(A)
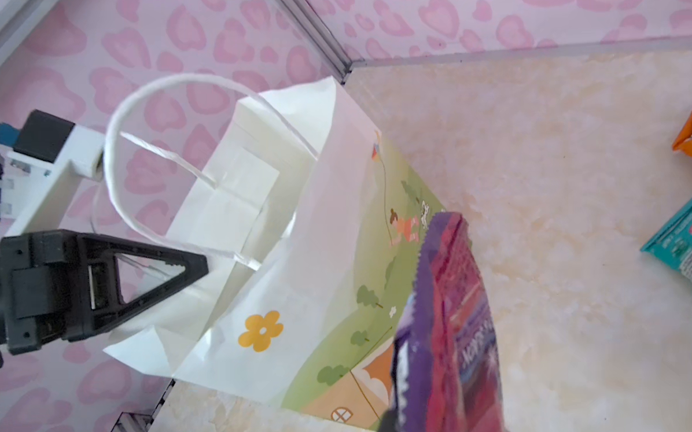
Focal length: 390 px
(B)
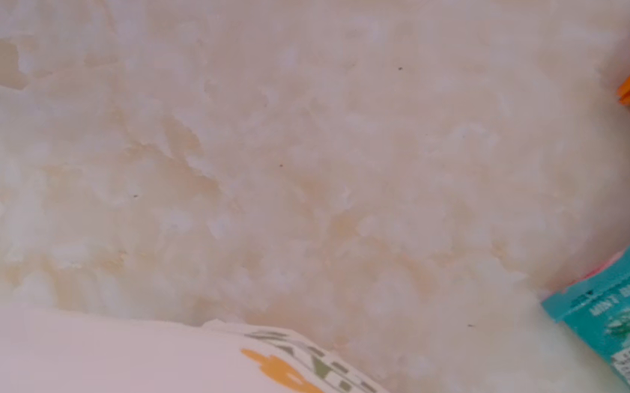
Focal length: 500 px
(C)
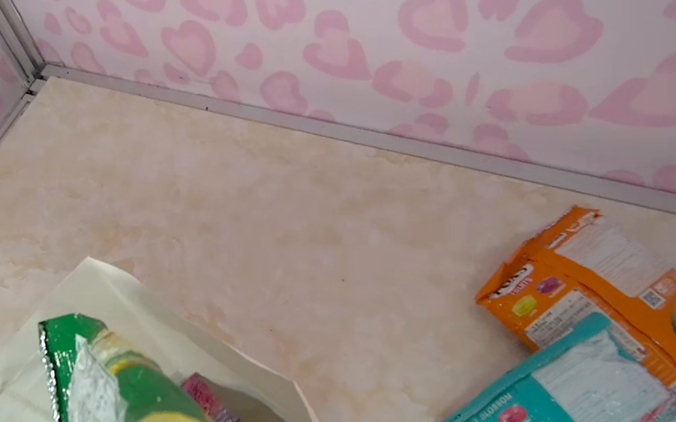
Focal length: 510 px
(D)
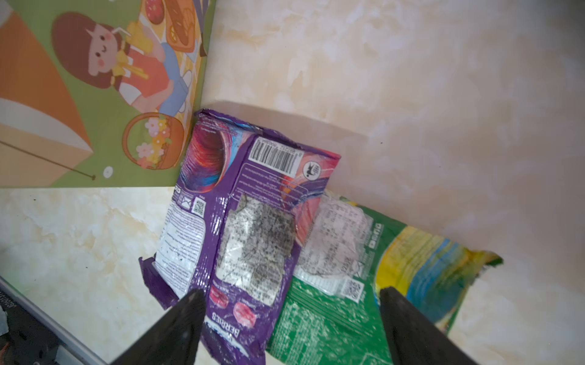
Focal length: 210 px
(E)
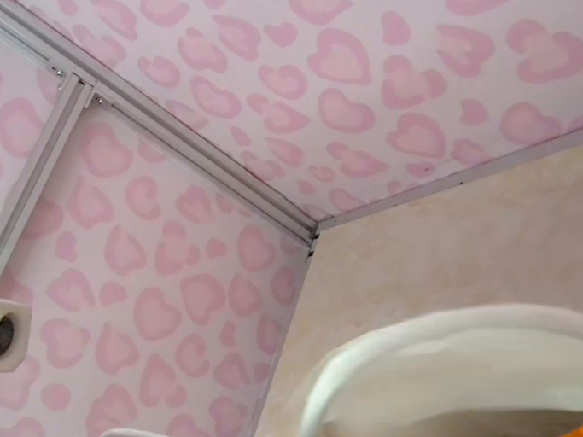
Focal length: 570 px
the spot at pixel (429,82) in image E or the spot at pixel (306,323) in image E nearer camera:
the spot at pixel (429,82) in image E
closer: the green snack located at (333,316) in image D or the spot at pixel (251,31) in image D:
the green snack located at (333,316) in image D
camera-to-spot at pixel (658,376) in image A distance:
28.0 centimetres
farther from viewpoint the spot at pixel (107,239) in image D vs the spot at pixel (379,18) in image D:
the spot at pixel (107,239) in image D
